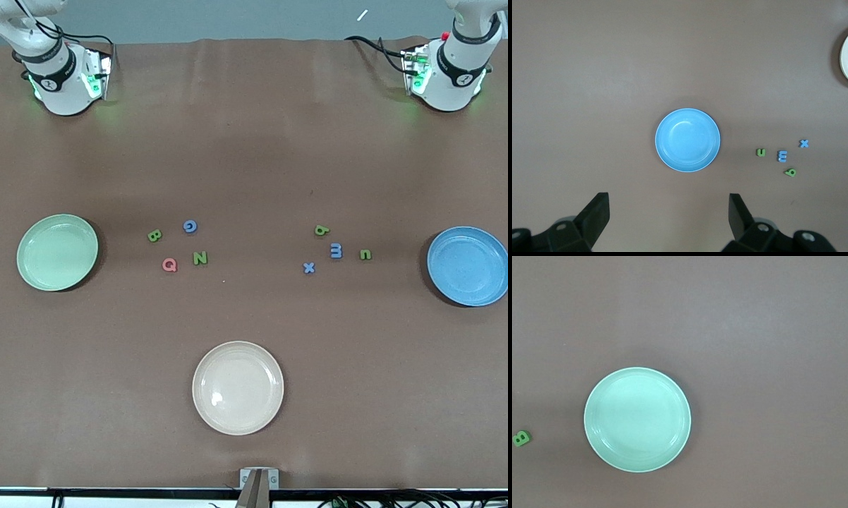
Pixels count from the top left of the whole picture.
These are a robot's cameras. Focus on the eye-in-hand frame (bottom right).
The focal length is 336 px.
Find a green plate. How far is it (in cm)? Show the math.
Position in the image: (637, 420)
Edges: (583, 420), (690, 420)
Size in the image = 690 - 583 = 107 px
Physical size ≈ 19.9 cm
Distance from the camera = focal length × physical size / size in the image = 336 × 19.9 / 107 = 62.5 cm
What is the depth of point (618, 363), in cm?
63.4
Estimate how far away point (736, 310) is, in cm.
61.8
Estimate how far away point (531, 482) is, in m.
0.665
